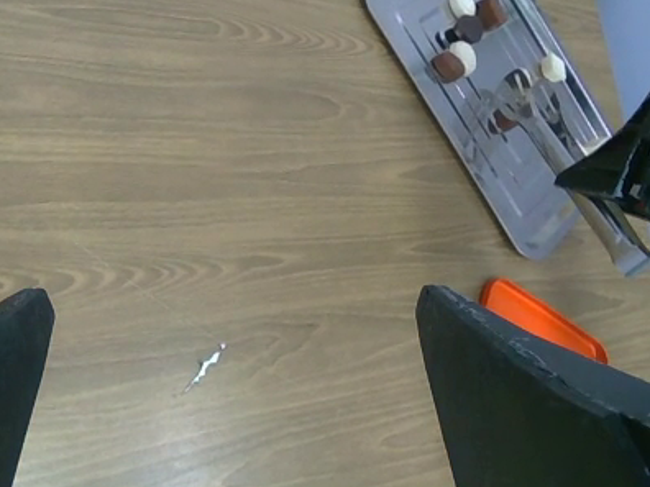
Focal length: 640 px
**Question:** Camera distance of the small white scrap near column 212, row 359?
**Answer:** roughly 50.1 cm

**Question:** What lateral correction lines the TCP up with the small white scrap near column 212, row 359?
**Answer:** left by 1.8 cm

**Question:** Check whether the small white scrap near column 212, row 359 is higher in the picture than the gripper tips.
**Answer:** no

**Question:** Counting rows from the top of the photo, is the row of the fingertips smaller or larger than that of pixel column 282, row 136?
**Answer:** larger

